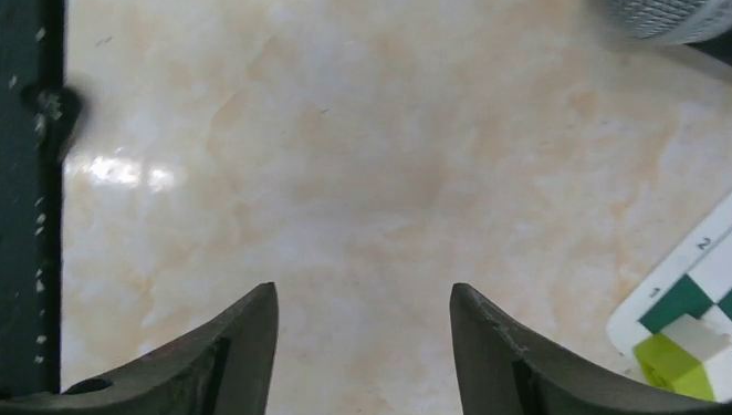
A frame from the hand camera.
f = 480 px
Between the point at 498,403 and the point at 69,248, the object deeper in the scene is the point at 69,248.
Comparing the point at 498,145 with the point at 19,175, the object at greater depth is the point at 498,145.
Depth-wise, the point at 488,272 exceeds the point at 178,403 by 6.6 inches.
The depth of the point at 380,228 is 8.6 inches.
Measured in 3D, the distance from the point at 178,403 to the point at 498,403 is 2.3 inches.
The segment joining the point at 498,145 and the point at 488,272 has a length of 2.5 inches.
